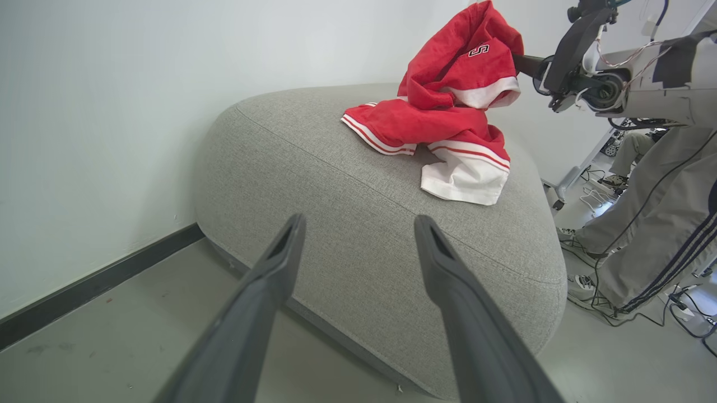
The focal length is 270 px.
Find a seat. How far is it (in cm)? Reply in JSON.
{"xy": [347, 234], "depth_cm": 34.2}
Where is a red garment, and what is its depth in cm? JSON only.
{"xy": [442, 123], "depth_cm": 32.4}
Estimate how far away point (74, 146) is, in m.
0.298
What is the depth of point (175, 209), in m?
0.482
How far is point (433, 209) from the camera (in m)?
0.333
